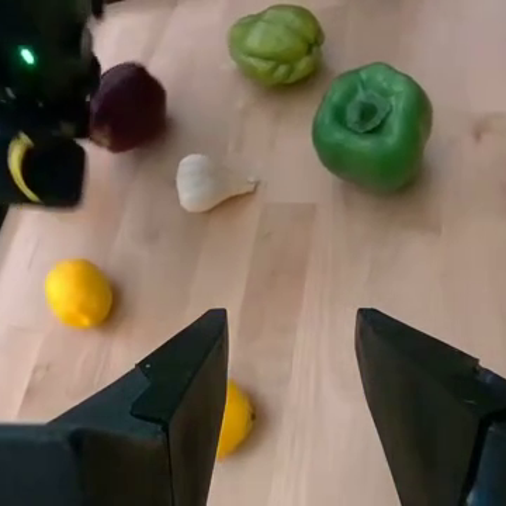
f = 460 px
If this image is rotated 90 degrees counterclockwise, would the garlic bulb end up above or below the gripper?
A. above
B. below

B.

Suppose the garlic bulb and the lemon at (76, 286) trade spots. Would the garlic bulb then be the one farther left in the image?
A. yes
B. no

A.

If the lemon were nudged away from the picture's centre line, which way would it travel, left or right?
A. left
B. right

A.

